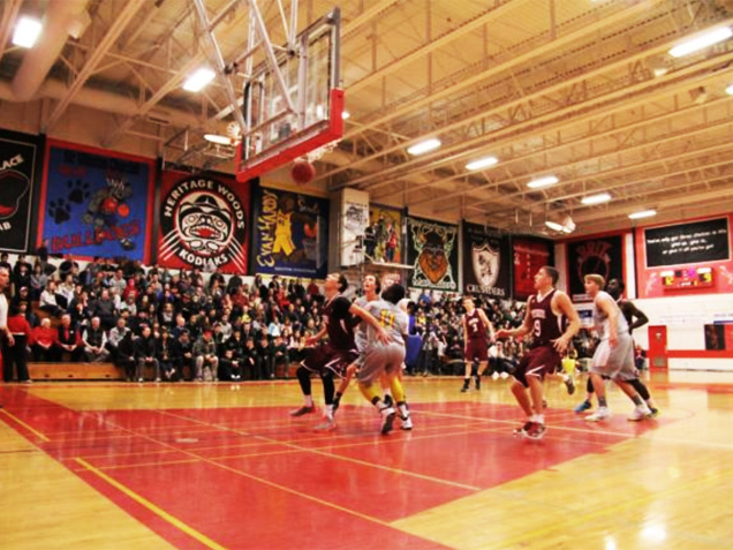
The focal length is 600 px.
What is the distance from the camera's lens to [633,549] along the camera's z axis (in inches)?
97.4

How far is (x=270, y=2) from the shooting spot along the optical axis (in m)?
11.7

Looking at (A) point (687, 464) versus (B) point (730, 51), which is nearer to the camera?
(A) point (687, 464)

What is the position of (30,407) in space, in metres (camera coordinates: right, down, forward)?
(-4.05, 1.60, 7.21)

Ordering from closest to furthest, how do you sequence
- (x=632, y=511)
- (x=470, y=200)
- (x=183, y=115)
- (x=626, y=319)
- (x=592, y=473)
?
(x=632, y=511) → (x=592, y=473) → (x=626, y=319) → (x=183, y=115) → (x=470, y=200)

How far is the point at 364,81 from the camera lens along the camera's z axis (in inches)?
563

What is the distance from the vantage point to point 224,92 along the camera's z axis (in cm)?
1605

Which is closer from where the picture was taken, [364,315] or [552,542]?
[552,542]

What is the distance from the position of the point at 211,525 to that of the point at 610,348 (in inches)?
223

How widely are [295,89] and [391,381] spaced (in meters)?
4.40

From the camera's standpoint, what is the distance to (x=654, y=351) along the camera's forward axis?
2790cm

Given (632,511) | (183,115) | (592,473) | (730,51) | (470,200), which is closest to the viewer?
(632,511)

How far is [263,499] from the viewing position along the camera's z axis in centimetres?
318

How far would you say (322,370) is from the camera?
6135 mm

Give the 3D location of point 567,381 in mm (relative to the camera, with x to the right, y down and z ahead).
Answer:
(3419, 1803, 10201)

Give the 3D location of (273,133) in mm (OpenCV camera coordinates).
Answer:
(-1311, -2002, 8456)

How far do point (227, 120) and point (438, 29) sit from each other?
6.53 metres

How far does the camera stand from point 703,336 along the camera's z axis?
26.1 meters

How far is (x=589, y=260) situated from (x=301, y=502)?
1164 inches

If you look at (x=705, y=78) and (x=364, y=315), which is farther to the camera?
(x=705, y=78)

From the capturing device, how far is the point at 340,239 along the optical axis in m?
22.3

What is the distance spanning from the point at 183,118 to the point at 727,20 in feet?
44.2

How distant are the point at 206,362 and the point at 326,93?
355 inches
